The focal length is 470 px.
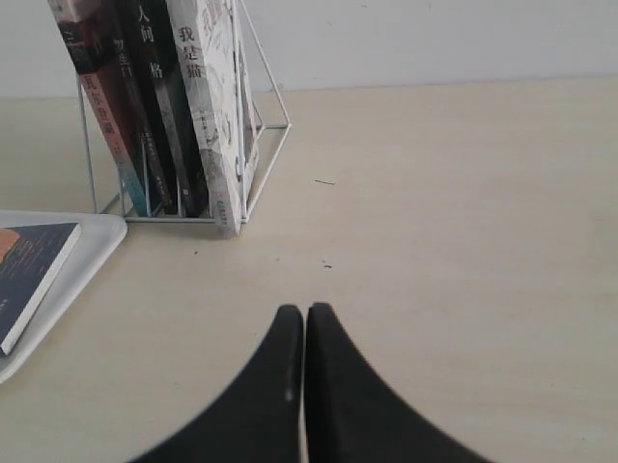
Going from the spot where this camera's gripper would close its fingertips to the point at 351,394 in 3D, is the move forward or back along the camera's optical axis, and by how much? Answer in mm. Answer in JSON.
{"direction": "back", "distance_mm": 42}

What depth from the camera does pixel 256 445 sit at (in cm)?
6.2

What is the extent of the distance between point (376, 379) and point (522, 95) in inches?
22.78

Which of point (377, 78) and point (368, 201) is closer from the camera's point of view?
point (368, 201)

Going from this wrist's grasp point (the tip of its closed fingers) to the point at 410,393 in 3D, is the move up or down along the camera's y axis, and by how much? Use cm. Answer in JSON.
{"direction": "down", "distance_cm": 7.7}

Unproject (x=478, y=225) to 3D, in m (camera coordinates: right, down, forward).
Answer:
(0.143, 0.011, 0.401)

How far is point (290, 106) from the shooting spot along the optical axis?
2.119 feet

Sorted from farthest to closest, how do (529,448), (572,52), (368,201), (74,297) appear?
(572,52) → (368,201) → (74,297) → (529,448)

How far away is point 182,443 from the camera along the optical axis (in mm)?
62

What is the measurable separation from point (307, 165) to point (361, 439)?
1.504 ft

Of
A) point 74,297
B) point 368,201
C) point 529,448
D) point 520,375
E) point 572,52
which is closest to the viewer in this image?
point 529,448

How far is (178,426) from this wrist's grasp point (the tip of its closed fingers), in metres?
0.211

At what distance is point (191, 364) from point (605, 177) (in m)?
0.386

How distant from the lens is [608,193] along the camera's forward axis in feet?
1.356

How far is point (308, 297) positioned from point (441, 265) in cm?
10.6

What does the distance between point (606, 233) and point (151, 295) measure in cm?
36.2

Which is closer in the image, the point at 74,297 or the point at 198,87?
the point at 198,87

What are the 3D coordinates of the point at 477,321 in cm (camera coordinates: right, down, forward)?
(11.5, 7.4, 32.4)

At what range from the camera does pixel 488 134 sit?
519 mm

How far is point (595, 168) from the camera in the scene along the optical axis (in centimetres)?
44.5

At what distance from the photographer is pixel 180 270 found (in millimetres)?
404

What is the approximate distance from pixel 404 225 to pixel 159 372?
226mm

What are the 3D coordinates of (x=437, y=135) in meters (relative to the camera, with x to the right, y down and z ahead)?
(0.145, -0.085, 0.530)

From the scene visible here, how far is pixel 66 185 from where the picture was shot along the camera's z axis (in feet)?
1.790

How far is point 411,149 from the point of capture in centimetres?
51.3

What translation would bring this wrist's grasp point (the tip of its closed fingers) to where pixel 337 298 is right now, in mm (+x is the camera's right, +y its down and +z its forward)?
(23, 33, 236)

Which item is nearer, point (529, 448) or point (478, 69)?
point (529, 448)
